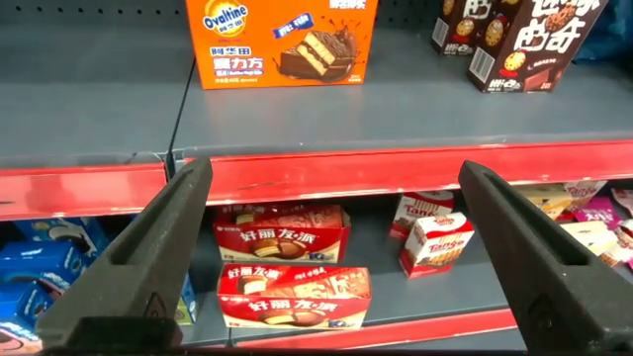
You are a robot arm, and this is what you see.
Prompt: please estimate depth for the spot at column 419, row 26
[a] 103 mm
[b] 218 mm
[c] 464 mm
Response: [c]

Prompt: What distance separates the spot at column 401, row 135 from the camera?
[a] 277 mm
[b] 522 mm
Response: [a]

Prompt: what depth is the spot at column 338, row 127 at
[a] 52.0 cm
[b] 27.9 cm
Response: [b]

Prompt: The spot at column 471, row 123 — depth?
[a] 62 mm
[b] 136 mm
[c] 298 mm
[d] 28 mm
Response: [c]

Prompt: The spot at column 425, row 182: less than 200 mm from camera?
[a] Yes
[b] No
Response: [b]

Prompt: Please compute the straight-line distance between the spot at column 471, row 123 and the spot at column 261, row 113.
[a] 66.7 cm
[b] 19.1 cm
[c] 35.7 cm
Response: [b]

